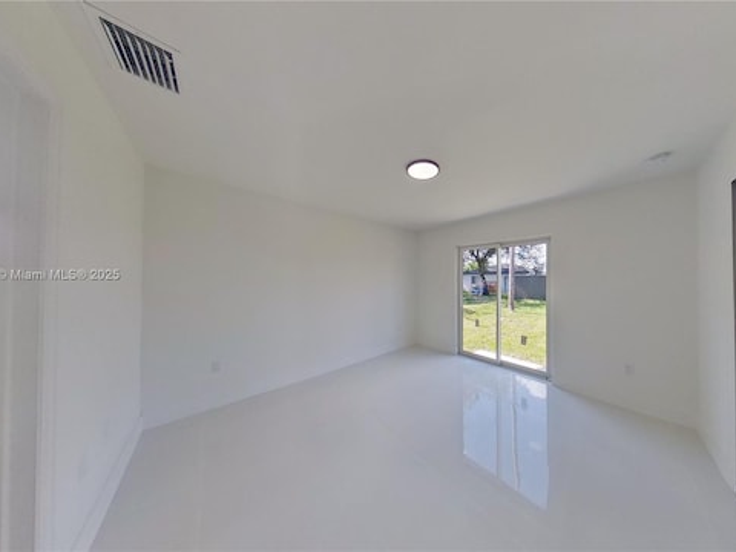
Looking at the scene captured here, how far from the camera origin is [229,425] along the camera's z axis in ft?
9.44

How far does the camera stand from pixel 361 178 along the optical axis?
2.88 m

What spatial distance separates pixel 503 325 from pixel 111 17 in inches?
179

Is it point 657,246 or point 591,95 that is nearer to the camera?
point 591,95

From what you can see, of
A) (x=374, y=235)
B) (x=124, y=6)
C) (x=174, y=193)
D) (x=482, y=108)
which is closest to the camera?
(x=124, y=6)

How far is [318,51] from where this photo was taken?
136 cm

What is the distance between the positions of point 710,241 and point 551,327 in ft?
5.87

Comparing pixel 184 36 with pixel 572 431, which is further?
pixel 572 431

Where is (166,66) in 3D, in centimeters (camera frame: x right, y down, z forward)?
(-91, -100, 159)

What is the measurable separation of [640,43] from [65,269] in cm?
266

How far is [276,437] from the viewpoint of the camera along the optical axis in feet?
8.55

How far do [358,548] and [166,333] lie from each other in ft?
8.11

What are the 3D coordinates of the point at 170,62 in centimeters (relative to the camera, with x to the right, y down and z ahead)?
(-87, -99, 155)

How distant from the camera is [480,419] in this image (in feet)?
8.72

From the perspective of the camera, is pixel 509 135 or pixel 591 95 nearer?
pixel 591 95

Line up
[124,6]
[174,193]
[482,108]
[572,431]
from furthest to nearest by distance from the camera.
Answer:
[174,193], [572,431], [482,108], [124,6]

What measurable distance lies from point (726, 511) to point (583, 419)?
114cm

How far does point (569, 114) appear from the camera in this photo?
1567mm

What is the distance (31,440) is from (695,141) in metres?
3.90

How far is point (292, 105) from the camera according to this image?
1.78 m

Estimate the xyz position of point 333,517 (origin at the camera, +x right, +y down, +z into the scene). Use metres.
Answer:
(-0.15, 1.35, 1.70)

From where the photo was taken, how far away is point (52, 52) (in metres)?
1.39

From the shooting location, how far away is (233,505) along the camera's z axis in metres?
1.88
